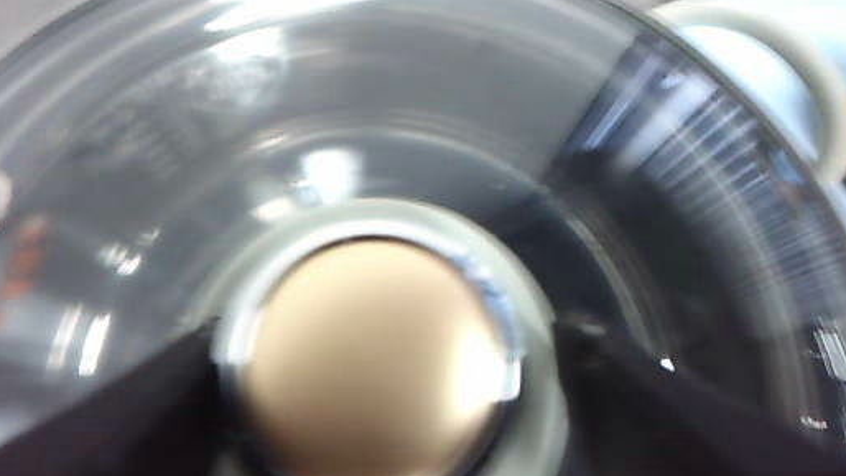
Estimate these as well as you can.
Question: Does this frame include the lid knob? Reply YES or NO.
Answer: YES

